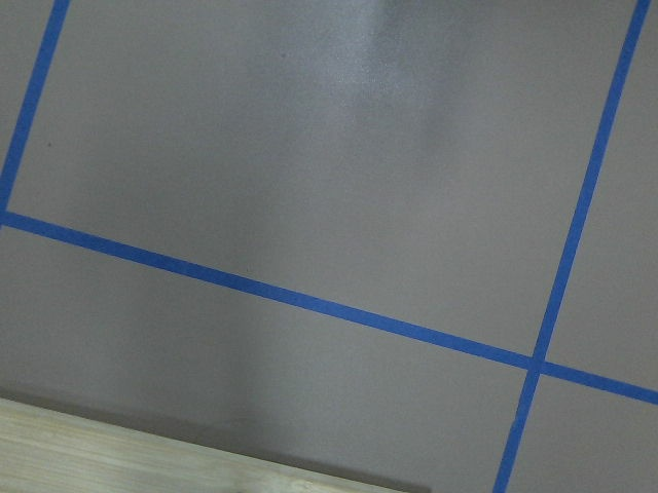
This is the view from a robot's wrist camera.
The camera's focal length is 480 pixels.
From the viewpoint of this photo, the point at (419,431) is 35 centimetres away.
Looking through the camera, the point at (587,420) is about 36 centimetres away.
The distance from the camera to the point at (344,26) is 35 centimetres.
